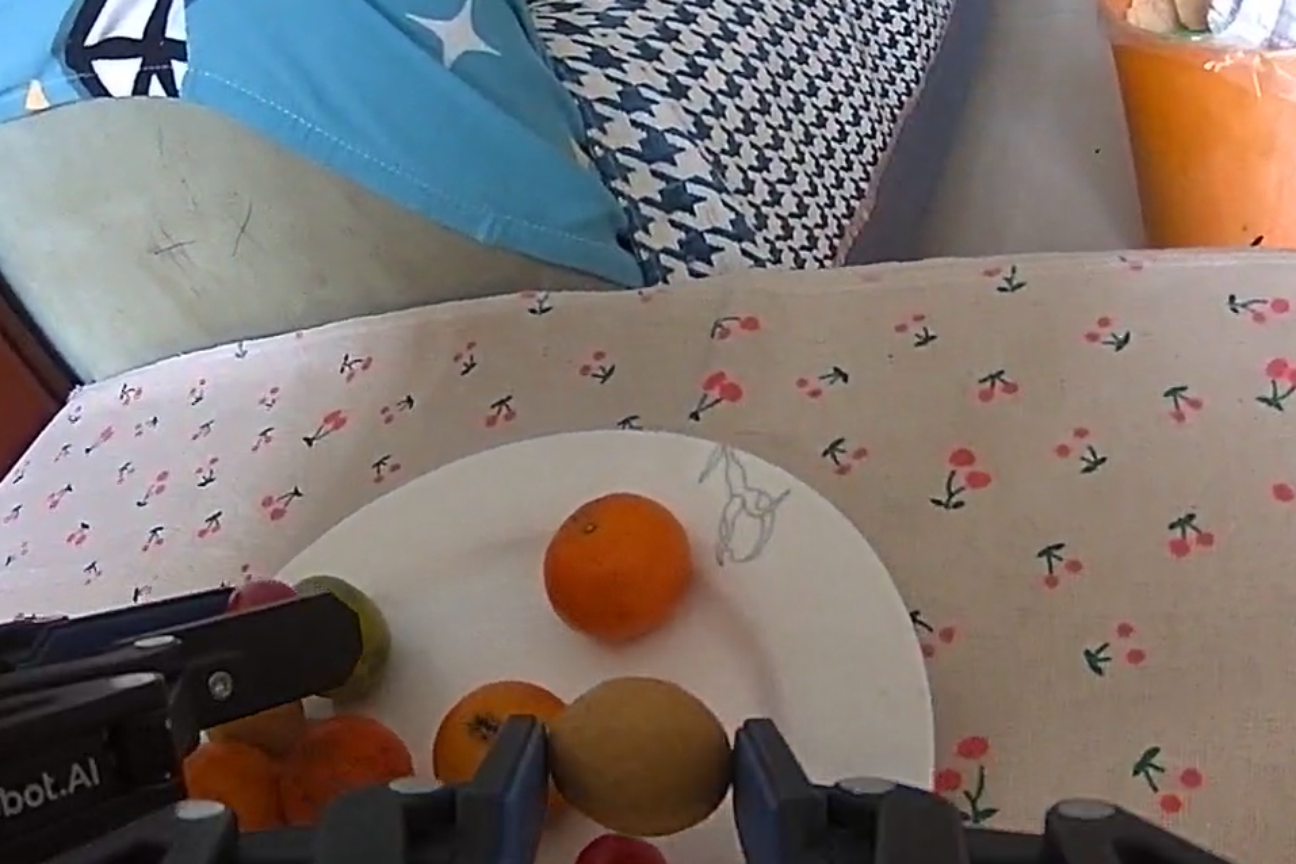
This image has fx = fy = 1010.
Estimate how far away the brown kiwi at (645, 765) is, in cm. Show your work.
True span ≈ 2.4 cm
Opposite edges: (594, 688), (687, 828)
Span in the image = √((687 - 594)² + (828 - 688)²) = 168 px
Depth = focal length · true span / span in the image = 1010 · 2.4 / 168 = 14.4 cm
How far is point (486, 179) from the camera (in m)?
0.320
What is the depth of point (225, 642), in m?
0.148
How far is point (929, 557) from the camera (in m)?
0.220
